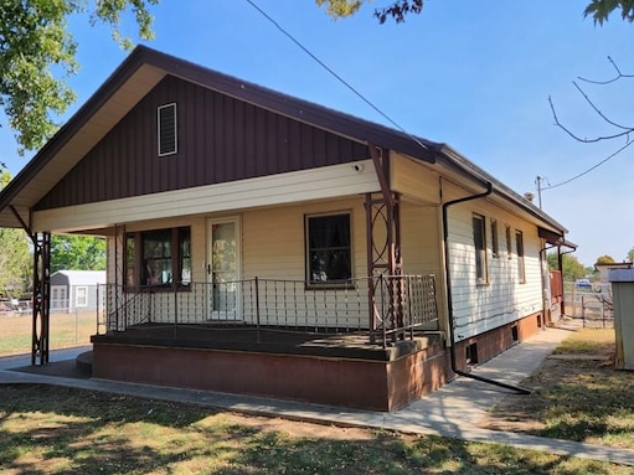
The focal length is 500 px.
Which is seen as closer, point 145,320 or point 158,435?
point 158,435

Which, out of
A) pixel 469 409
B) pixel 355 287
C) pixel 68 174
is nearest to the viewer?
pixel 469 409

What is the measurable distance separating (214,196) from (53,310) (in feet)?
129

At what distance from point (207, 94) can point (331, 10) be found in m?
2.52

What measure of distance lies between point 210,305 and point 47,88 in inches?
260

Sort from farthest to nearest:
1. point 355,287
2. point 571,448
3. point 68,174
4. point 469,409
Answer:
point 68,174, point 355,287, point 469,409, point 571,448

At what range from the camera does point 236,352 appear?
25.5 feet

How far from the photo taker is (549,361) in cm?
1045

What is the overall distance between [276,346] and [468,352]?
424 centimetres

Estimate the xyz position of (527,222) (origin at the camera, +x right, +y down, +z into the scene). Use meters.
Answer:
(6.50, -0.45, 15.96)

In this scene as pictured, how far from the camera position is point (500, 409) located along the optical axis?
666 cm

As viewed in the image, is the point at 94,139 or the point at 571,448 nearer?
the point at 571,448

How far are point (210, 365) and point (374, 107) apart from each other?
561 cm

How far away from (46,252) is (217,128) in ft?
17.9

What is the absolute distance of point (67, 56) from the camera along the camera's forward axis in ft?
38.9

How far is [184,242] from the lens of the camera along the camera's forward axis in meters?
10.6

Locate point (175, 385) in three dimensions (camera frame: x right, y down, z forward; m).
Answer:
(-2.43, 2.53, 8.36)

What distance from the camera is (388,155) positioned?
685 centimetres

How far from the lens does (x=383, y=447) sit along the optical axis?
17.1 ft

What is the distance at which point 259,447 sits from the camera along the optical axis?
17.3 feet

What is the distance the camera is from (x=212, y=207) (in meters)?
8.38

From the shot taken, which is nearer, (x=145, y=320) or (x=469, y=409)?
(x=469, y=409)

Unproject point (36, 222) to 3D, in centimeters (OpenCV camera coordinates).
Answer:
(-635, -34, 1096)
